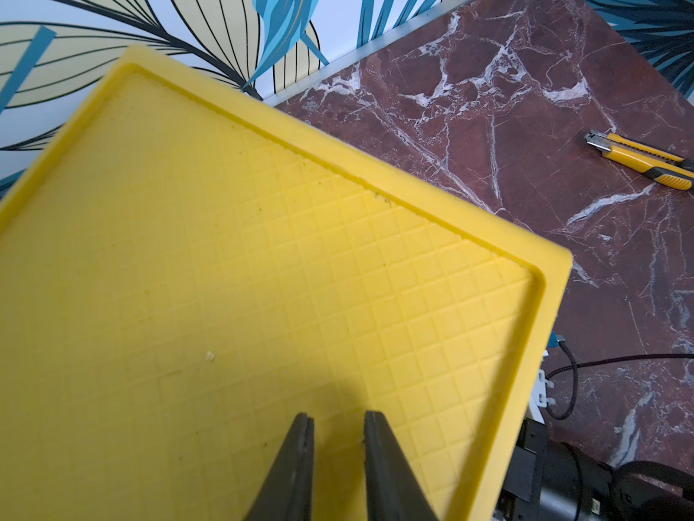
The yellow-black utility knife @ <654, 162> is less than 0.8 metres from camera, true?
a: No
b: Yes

b: Yes

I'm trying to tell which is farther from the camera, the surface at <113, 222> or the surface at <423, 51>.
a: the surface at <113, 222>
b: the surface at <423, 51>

b: the surface at <423, 51>

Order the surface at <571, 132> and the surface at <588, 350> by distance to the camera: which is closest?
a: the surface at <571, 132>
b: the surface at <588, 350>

b: the surface at <588, 350>

